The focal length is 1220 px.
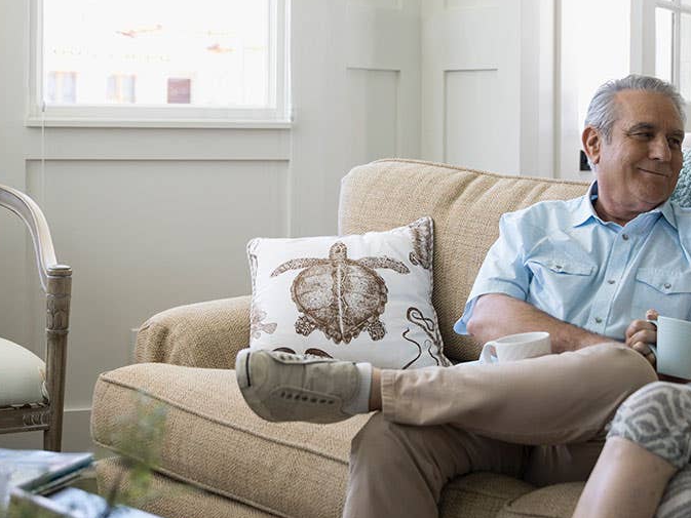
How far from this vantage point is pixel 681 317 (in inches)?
84.5

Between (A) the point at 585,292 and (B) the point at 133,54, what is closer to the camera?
(A) the point at 585,292

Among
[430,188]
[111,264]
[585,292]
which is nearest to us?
[585,292]

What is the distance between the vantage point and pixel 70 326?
3791mm

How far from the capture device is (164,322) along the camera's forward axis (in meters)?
2.62

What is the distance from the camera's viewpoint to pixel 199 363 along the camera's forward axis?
8.47ft

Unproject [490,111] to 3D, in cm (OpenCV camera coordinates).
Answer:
(47, -48, 393)

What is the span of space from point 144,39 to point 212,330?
152cm

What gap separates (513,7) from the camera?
3.82m

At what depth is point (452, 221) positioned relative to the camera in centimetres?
263

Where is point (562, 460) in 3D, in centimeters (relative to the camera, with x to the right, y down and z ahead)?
(34, 32, 192)

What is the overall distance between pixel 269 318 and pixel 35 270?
1357 mm

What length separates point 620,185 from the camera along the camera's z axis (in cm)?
227

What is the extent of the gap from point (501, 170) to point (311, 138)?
2.05 ft

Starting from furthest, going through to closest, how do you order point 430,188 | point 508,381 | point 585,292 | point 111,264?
point 111,264 > point 430,188 > point 585,292 > point 508,381

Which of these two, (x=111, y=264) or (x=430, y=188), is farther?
(x=111, y=264)

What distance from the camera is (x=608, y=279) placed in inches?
88.1

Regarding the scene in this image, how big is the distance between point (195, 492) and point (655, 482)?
104 cm

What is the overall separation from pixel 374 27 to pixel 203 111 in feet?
2.11

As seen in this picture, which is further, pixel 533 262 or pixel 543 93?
pixel 543 93

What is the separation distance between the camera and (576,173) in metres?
4.02

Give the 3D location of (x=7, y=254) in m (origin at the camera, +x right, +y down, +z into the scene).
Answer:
(-0.96, -0.01, 3.59)

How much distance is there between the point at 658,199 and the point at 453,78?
190 centimetres
